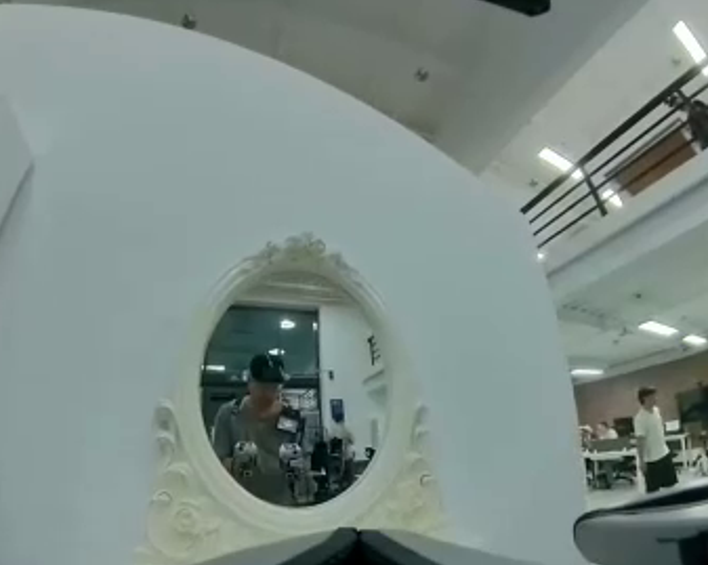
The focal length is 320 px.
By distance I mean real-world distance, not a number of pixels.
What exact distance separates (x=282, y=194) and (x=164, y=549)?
0.920m

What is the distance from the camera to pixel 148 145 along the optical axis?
879 mm

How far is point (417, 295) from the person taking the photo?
0.922 meters

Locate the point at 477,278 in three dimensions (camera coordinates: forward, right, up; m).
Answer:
(1.086, 0.430, 0.027)

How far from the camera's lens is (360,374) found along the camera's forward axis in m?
0.773

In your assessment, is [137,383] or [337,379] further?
[337,379]

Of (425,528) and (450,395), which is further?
(450,395)

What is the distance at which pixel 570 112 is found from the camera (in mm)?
3693

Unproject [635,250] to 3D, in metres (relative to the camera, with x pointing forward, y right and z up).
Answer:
(2.566, 2.688, 0.477)

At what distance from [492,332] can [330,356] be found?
21.83 inches

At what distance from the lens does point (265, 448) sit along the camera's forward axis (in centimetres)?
60.2

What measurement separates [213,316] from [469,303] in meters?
0.759

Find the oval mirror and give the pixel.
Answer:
[284,406]

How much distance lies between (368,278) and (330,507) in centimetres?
58.9

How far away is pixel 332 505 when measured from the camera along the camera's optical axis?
55.5 cm

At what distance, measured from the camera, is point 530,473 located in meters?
0.770

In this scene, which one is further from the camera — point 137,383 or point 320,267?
point 320,267

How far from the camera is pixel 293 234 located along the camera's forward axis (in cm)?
87.1
